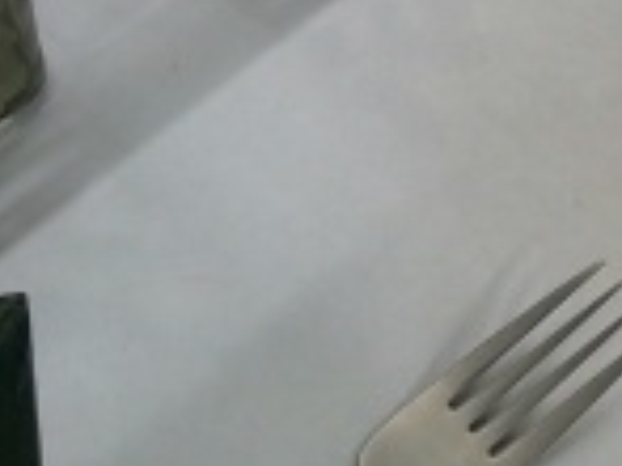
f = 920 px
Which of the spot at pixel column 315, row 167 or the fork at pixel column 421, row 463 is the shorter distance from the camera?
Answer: The fork at pixel column 421, row 463
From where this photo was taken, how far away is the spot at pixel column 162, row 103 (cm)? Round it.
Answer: 21 centimetres
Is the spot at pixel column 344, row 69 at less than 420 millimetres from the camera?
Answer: Yes
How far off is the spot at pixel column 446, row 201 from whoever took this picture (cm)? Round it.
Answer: 20 centimetres
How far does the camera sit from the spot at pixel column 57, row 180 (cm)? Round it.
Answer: 20 centimetres
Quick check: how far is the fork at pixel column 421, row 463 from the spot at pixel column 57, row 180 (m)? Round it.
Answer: 0.10 metres
